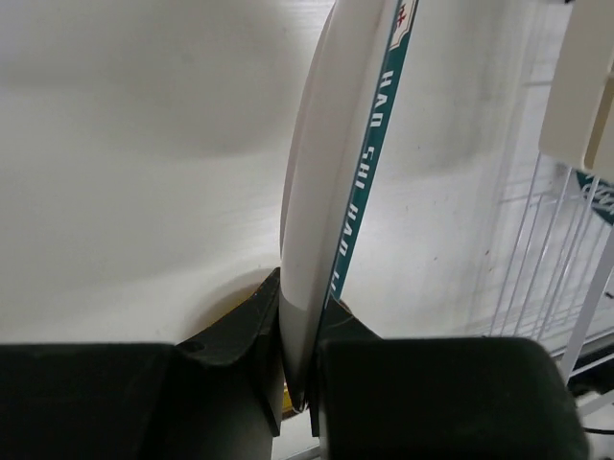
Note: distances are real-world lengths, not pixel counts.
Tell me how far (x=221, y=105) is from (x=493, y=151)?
247 mm

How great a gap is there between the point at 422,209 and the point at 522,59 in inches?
5.77

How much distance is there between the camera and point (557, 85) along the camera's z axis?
10.04 inches

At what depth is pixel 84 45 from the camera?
0.633 ft

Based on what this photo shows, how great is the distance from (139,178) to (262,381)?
19.7 centimetres

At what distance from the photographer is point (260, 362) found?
0.07 meters

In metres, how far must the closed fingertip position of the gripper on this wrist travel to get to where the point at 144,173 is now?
0.14

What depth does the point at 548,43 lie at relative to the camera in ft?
1.02

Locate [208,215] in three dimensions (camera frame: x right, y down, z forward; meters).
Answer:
(-0.070, -0.014, 0.259)

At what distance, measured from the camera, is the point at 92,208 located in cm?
22.8

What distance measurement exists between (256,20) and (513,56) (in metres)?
0.22

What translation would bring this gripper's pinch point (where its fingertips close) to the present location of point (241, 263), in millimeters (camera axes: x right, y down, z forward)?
(-46, 5, 135)

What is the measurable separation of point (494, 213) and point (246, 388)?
37.8cm

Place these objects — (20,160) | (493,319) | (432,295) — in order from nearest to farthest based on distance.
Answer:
1. (20,160)
2. (432,295)
3. (493,319)

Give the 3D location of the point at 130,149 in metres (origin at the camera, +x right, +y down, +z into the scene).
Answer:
(-0.106, -0.051, 0.222)

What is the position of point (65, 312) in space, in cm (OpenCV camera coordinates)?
(-16.3, 5.2, 24.9)

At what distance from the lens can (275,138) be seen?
252 millimetres

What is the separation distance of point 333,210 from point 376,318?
12.12 inches

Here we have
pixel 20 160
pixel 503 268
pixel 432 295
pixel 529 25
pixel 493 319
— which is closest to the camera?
pixel 20 160

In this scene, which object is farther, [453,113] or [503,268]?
[503,268]

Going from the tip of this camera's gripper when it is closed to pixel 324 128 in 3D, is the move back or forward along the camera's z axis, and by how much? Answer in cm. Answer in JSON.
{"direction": "back", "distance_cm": 6.7}

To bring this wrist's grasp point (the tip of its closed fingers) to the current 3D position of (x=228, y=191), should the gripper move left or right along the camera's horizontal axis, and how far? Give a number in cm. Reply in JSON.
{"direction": "left", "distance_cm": 4.9}

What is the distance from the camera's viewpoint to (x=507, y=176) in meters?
0.36

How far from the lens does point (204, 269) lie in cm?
27.6

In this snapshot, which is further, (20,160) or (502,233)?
(502,233)

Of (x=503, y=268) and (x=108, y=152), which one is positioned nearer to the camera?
(x=108, y=152)

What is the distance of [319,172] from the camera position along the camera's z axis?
0.08m
